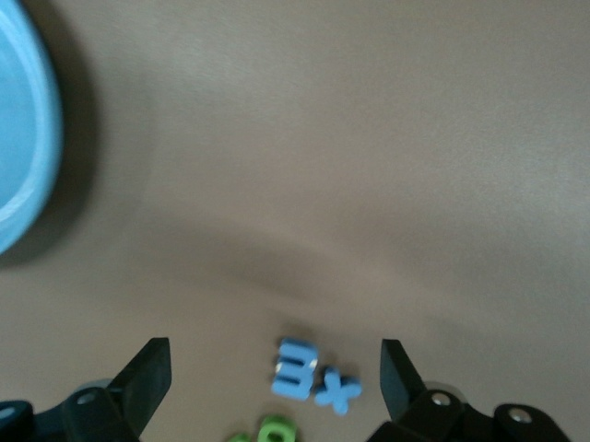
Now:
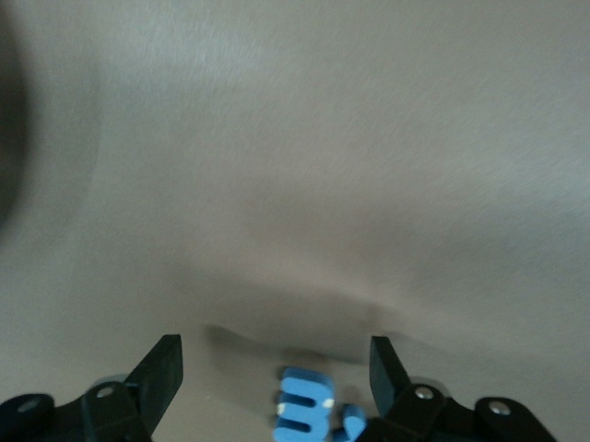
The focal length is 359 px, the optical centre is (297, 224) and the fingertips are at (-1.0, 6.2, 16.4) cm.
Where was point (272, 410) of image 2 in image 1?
[271, 370]
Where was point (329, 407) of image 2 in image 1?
[314, 366]
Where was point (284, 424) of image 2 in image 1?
[280, 380]
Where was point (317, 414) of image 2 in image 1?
[305, 372]
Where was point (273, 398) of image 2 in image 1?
[272, 360]
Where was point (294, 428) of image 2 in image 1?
[287, 383]
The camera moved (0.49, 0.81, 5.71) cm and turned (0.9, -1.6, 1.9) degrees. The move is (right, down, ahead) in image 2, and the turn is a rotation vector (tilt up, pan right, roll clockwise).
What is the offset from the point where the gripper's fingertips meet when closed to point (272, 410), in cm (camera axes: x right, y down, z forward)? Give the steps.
Same point in image 1: (271, 370)
Lens distortion: small
Without the rotation = (271, 370) rotated by (-0.9, 1.6, -1.9) degrees = (286, 377)
Disparity in y = 377 − 410 = -33 px
Pixels from centre = 377 − 224 = 153 px
Depth = (focal length × move down − pixels from centre × move ahead) ÷ disparity = (359 × 0.81 − 153 × 5.71) ÷ (-33) = (290.79 − 873.63) ÷ (-33) = -582.84 ÷ (-33) = 17.7 cm
Right of the camera = (x − centre x) × depth ÷ focal length = (272 − 297) × 17.7 ÷ 359 = -1.2 cm
Down from the camera = (y − centre y) × depth ÷ focal length = (410 − 224) × 17.7 ÷ 359 = 9.2 cm
Offset = (right, down, depth) − fingertips = (-1.2, 9.2, 17.7) − (-1.0, 6.2, 16.4) = (-0.2, 3.0, 1.3) cm
Between the fingers? no
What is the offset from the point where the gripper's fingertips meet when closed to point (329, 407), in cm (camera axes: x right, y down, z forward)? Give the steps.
Same point in image 1: (314, 366)
Lens distortion: small
Without the rotation = (314, 366) rotated by (-0.9, 1.6, -1.9) degrees = (329, 372)
Disparity in y = 372 − 407 = -35 px
Pixels from centre = 372 − 224 = 148 px
Depth = (focal length × move down − pixels from centre × move ahead) ÷ disparity = (359 × 0.81 − 148 × 5.71) ÷ (-35) = (290.79 − 845.08) ÷ (-35) = -554.29 ÷ (-35) = 15.8 cm
Right of the camera = (x − centre x) × depth ÷ focal length = (329 − 297) × 15.8 ÷ 359 = 1.4 cm
Down from the camera = (y − centre y) × depth ÷ focal length = (407 − 224) × 15.8 ÷ 359 = 8.1 cm
Offset = (right, down, depth) − fingertips = (1.4, 8.1, 15.8) − (-1.0, 6.2, 16.4) = (2.4, 1.9, -0.6) cm
Between the fingers? no
